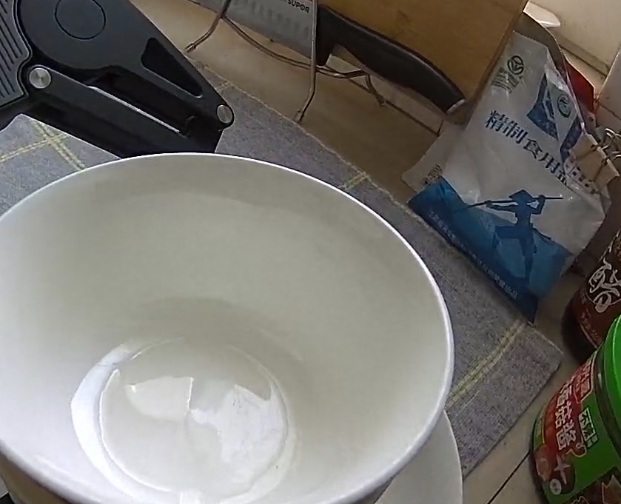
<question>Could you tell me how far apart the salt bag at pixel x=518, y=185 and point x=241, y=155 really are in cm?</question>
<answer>~18.2 centimeters</answer>
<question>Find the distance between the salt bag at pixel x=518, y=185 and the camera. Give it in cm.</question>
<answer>~32.2 centimeters</answer>
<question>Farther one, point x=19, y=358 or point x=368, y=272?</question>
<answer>point x=368, y=272</answer>
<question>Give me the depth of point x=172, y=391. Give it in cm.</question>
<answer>~13.5 centimeters</answer>
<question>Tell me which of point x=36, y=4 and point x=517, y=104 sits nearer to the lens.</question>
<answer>point x=36, y=4</answer>
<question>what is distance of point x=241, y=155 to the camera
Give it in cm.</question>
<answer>~37.2 centimeters</answer>
